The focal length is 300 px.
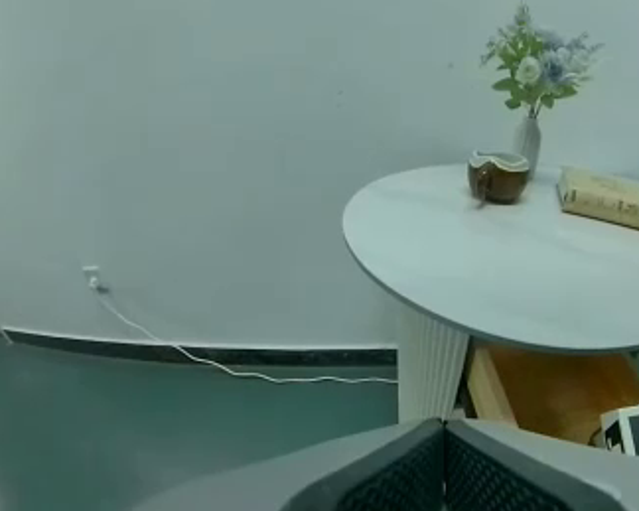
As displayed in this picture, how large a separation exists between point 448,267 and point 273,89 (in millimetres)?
615

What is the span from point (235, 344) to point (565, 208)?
1.137 m

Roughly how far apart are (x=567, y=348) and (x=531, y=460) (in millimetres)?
169

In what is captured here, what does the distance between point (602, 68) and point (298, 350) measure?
1287 mm

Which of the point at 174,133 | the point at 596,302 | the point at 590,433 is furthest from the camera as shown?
the point at 174,133

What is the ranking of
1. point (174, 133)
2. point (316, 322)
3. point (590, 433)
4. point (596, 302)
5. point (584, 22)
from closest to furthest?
1. point (596, 302)
2. point (590, 433)
3. point (584, 22)
4. point (174, 133)
5. point (316, 322)

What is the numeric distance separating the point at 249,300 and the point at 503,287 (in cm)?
88.9

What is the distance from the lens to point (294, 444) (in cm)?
88.9

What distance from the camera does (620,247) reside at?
255 mm

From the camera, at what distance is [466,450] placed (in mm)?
73

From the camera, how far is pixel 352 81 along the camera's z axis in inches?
25.00

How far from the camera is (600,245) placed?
0.266 m

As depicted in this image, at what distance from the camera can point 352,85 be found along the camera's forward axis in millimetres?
639

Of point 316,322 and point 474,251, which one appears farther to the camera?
point 316,322

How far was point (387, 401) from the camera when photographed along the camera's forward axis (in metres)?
0.952

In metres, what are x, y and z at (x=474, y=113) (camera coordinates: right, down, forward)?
(0.336, -0.346, 0.599)

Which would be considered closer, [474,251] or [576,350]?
[576,350]

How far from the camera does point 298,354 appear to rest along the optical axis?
3.648 feet

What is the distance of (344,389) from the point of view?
1.025m

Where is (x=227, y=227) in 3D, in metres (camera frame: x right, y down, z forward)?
(-0.260, -0.078, 0.889)

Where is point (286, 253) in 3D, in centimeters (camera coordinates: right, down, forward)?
(-9.4, -0.6, 89.6)

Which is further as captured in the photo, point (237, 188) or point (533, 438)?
point (237, 188)

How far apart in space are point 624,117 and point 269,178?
960mm
